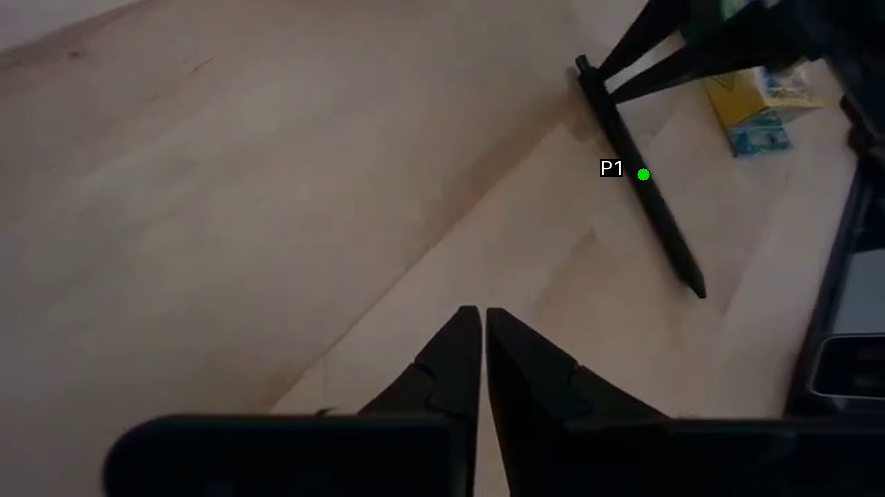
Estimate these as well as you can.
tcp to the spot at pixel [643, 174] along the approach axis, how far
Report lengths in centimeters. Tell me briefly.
14.5 centimeters or so.
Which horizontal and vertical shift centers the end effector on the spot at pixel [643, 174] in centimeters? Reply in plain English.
9.7 centimeters to the right and 1.3 centimeters up in the gripper's frame.
